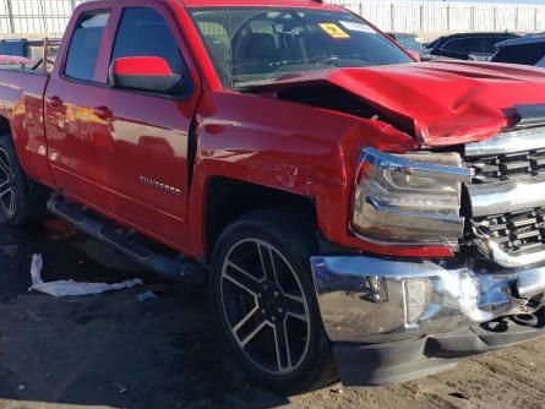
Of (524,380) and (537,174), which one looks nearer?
(537,174)

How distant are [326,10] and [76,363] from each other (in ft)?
9.24

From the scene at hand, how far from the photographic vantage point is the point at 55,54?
5300 mm

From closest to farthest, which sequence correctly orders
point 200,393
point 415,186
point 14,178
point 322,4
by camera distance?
point 415,186, point 200,393, point 322,4, point 14,178

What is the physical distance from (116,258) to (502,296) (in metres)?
3.49

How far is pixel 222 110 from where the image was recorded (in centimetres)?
327

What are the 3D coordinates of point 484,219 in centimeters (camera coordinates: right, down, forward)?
(85, 6, 260)

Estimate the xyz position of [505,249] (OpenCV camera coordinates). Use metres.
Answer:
(0.94, 0.18, 2.63)

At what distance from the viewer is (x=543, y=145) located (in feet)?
8.82

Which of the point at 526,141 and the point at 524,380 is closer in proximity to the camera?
the point at 526,141

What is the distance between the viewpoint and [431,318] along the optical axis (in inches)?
99.7

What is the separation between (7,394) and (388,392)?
1.89 metres

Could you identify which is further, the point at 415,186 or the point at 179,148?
the point at 179,148

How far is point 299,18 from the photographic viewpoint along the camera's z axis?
423cm

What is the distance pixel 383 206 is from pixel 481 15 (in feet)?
138

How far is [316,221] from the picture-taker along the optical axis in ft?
9.44

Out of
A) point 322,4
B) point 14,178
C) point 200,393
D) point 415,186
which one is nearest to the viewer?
point 415,186

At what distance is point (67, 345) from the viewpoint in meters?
3.81

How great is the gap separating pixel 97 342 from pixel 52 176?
6.23ft

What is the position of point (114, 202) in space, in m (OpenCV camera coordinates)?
(-1.05, -0.01, 4.37)

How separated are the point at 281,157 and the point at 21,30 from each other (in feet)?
100.0

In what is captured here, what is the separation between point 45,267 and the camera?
514 centimetres

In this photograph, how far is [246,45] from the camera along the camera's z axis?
3.80 metres
